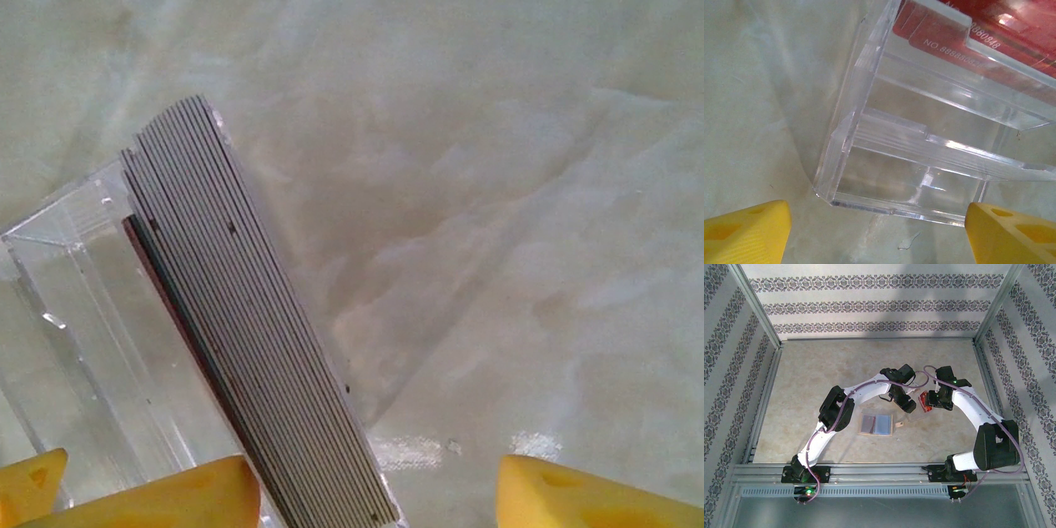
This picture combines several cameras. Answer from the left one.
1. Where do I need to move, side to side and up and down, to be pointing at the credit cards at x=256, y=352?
0.022 m to the left, then 0.026 m up
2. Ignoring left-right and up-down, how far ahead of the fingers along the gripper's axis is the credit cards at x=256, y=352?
roughly 0.005 m
